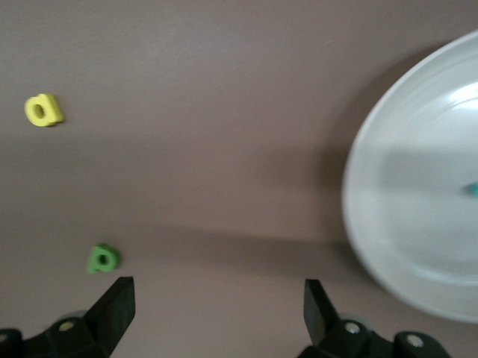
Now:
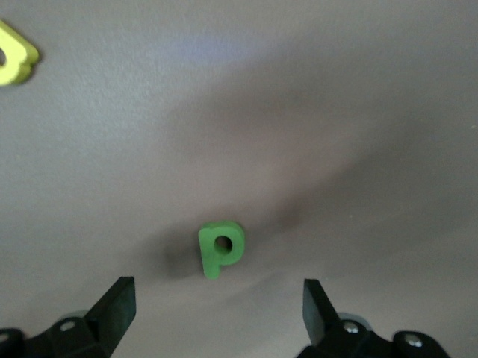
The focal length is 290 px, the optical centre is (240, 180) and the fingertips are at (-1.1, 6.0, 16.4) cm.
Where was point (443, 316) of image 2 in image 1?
out of view
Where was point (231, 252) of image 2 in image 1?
[105, 265]
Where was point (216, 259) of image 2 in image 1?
[95, 266]
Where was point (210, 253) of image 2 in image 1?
[92, 262]
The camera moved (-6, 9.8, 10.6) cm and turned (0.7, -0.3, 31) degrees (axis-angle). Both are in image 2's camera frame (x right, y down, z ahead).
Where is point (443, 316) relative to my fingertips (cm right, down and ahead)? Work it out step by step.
Match in image 1: out of view, so can't triangulate
Depth by eye ≈ 17.9 cm
Right of the camera ≈ 12.7 cm
Down from the camera ≈ 8.5 cm
Offset = (right, down, depth) − fingertips = (12.7, 8.5, 17.9) − (-1.1, 6.0, 16.4) = (13.8, 2.5, 1.5) cm
If I closed now, would that point be between the fingertips? no
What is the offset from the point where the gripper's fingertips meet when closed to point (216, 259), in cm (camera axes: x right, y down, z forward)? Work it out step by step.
Match in image 1: (95, 266)
Lens distortion: small
Without the rotation = (95, 266) rotated by (-0.7, 0.3, -31) degrees = (162, 332)
Shift in y = 332 − 259 = 73 px
Pixels from centre = 332 − 180 = 152 px
Depth = (focal length × move down − pixels from centre × move ahead) ÷ shift = (290 × 9.8 − 152 × 10.6) ÷ 73 = (2842 − 1611.2) ÷ 73 = 1230.8 ÷ 73 = 16.9 cm
Right of the camera = (x − centre x) × depth ÷ focal length = (216 − 240) × 16.9 ÷ 290 = -1.4 cm
Down from the camera = (y − centre y) × depth ÷ focal length = (259 − 180) × 16.9 ÷ 290 = 4.6 cm
Offset = (right, down, depth) − fingertips = (-1.4, 4.6, 16.9) − (-1.1, 6.0, 16.4) = (-0.3, -1.4, 0.5) cm
If I closed now, would that point be between the fingertips? maybe
